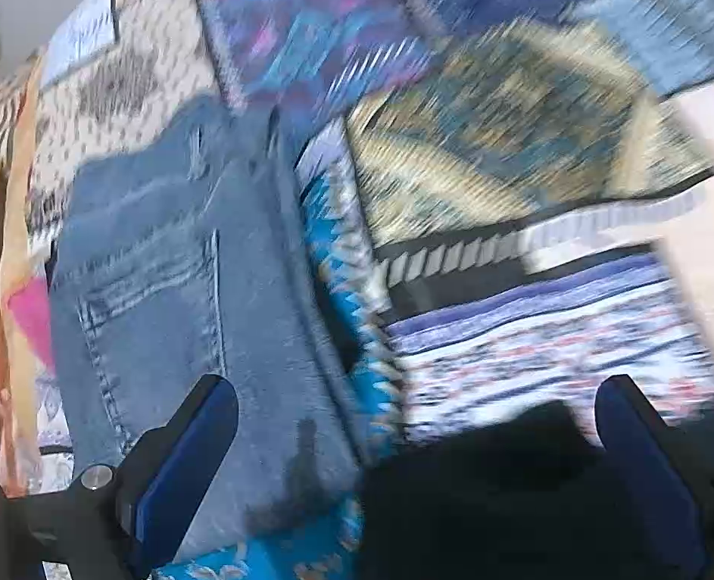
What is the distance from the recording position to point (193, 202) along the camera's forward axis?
286 mm

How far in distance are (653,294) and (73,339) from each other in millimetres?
358

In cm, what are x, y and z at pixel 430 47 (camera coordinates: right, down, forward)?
(5.3, -18.6, 32.1)

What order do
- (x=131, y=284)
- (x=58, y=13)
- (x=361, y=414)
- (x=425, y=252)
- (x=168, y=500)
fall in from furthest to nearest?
1. (x=58, y=13)
2. (x=131, y=284)
3. (x=425, y=252)
4. (x=361, y=414)
5. (x=168, y=500)

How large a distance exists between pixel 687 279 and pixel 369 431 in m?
0.195

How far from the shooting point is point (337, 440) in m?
0.178

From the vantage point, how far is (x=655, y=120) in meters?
0.266

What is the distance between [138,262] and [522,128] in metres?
0.255

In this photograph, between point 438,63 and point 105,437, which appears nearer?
point 105,437

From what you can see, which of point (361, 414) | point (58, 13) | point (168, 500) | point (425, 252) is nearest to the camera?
point (168, 500)

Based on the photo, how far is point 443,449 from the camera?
198mm

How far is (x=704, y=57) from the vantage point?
26.1 centimetres

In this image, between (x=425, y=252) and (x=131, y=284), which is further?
(x=131, y=284)

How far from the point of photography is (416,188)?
9.86 inches

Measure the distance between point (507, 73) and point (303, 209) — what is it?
0.162 meters

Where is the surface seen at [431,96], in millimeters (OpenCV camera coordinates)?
(46, -124, 278)

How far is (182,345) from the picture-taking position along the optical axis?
0.814ft

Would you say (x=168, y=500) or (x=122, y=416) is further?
(x=122, y=416)

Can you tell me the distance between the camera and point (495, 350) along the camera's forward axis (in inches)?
8.60

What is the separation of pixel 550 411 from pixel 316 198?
0.180 meters

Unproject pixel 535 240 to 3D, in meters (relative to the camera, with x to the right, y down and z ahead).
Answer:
(0.095, -0.026, 0.235)

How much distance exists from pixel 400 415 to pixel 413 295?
0.061 metres

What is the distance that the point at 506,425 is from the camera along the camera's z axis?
0.660 ft
